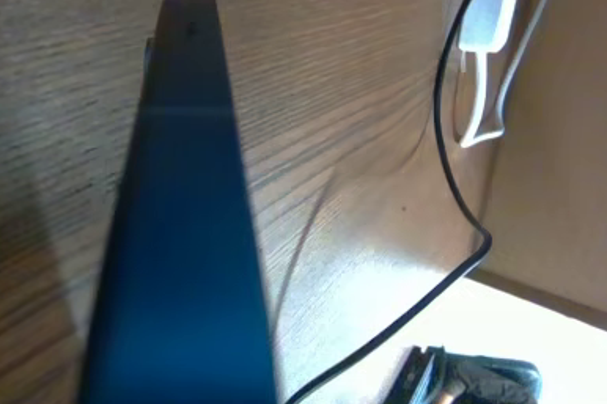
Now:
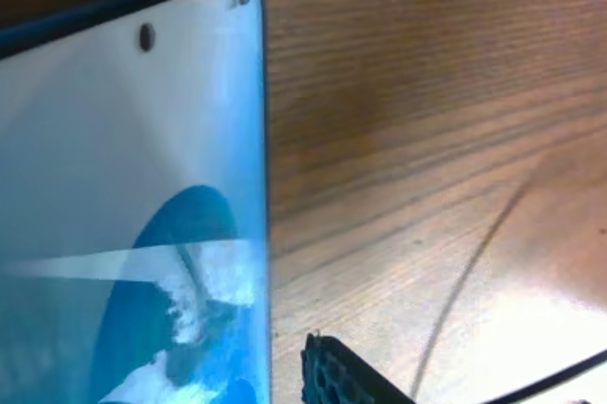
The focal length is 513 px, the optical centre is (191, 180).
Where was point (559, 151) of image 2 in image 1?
[358, 154]
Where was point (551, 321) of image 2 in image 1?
[377, 289]
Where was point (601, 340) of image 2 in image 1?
[418, 294]
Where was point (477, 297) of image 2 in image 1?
[315, 284]
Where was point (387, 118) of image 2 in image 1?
hidden
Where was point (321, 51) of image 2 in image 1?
hidden
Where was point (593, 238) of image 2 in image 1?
[397, 215]
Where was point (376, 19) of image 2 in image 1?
hidden
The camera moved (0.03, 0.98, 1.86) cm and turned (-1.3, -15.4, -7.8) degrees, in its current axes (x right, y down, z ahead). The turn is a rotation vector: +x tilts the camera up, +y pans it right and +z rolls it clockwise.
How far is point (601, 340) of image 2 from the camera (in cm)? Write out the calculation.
Match in image 1: (418, 294)
Lens distortion: too large to triangulate
Depth: about 40.6 cm
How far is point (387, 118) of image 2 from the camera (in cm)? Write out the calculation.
Match in image 1: hidden, so can't triangulate
Depth: about 13.5 cm
